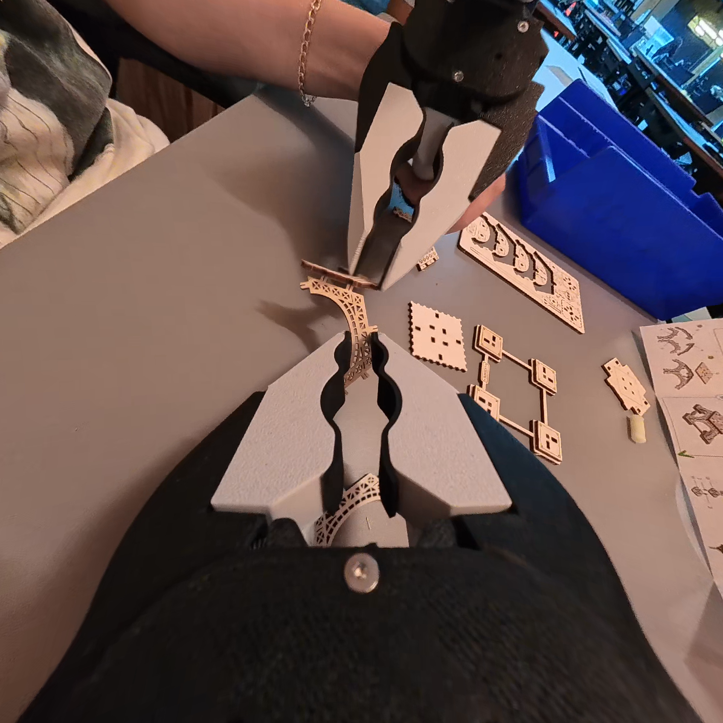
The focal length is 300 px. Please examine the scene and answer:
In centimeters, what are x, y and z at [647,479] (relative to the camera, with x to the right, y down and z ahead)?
(24.5, 10.1, 26.0)

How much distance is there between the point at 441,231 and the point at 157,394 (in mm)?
160

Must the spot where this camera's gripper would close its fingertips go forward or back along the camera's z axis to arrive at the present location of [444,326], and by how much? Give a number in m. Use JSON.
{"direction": "forward", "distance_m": 0.077}

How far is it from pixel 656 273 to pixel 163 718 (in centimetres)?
53.7

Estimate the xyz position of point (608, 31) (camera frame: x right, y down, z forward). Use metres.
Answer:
(3.235, -4.325, 3.975)

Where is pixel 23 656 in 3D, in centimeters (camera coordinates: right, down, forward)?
(-10.0, 8.8, 9.0)

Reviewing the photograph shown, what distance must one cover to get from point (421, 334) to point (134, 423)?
170 mm

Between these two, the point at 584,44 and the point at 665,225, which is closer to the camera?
the point at 665,225

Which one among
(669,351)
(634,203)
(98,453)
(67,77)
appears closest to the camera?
(98,453)

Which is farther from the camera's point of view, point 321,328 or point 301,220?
point 301,220

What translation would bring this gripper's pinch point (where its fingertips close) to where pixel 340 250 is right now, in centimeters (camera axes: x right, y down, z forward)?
(-1.6, -6.7, 6.9)

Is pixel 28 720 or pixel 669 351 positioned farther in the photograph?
pixel 669 351

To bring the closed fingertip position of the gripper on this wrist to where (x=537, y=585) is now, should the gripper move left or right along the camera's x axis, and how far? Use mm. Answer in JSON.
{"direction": "right", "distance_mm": 28}

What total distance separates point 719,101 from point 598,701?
18.488 feet

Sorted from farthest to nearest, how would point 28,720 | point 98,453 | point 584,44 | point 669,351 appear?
point 584,44 > point 669,351 > point 98,453 > point 28,720

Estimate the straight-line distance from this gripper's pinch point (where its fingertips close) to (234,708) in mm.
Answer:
130

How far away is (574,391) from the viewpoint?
0.885 feet

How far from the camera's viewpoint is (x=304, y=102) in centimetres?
27.9

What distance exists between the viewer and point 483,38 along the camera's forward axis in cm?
15.9

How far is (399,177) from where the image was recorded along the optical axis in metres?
0.23

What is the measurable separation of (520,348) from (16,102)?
1.164ft

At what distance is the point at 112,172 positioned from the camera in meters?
0.21

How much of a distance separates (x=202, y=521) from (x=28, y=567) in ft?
0.30

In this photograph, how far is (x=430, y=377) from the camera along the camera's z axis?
0.332ft

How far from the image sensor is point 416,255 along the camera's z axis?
167 millimetres

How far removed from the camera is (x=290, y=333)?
0.17 metres

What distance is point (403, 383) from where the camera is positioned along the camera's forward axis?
0.323 feet
